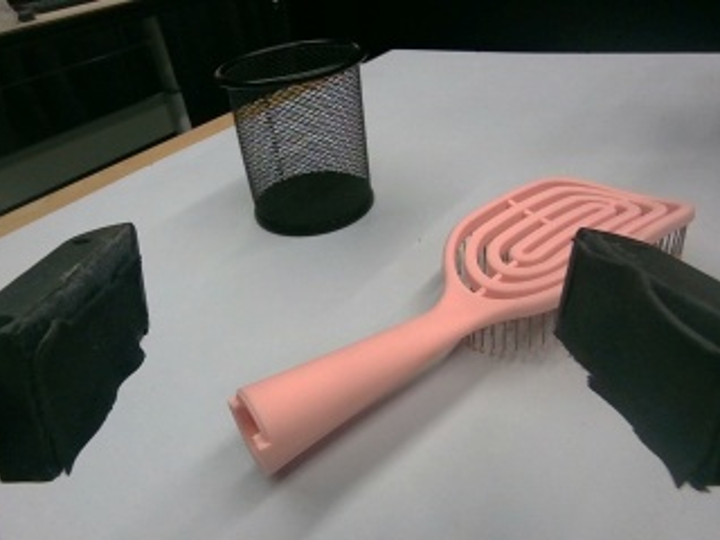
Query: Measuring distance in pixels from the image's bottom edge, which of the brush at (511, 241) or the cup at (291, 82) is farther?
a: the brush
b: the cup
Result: b
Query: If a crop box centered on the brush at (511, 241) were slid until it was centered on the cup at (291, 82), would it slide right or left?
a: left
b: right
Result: a
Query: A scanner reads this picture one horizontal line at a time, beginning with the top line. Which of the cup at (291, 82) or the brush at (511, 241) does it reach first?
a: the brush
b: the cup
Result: b
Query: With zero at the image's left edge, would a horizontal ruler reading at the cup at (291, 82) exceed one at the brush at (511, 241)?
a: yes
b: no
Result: b
